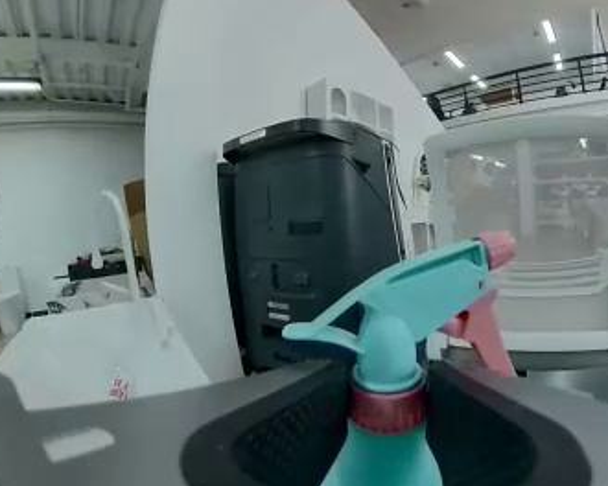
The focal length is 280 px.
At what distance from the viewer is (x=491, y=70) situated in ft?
13.631

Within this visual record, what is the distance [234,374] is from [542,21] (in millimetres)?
6526

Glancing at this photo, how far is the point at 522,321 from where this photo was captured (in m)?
0.465

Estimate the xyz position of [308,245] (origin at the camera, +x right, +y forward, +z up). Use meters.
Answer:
(0.013, 0.845, -0.008)

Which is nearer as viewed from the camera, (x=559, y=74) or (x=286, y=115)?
(x=286, y=115)

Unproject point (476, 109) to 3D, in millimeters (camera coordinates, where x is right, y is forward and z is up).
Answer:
(3371, 4505, 2770)

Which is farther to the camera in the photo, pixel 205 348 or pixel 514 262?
pixel 205 348

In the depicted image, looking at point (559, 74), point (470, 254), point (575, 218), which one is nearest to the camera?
point (470, 254)

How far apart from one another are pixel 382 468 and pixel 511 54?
649.1 centimetres

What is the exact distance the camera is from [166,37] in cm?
87.0

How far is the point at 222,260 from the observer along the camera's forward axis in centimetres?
108.0

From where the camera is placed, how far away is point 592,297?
1.244ft

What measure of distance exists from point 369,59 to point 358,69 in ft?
0.931

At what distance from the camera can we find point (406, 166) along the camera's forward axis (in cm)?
300.6

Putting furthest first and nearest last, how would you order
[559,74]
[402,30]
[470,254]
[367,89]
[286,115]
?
[402,30] > [559,74] > [367,89] > [286,115] > [470,254]

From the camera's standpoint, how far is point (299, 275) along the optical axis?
0.875m

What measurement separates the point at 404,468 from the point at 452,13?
259.93 inches

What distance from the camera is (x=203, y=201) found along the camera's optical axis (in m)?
1.034

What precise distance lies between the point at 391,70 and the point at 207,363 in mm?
3425

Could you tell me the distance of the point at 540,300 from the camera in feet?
1.479

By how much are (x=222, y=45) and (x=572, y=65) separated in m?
5.850

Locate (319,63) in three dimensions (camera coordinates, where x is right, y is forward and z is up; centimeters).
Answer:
(6.4, 225.6, 161.4)

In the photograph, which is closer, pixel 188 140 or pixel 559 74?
pixel 188 140
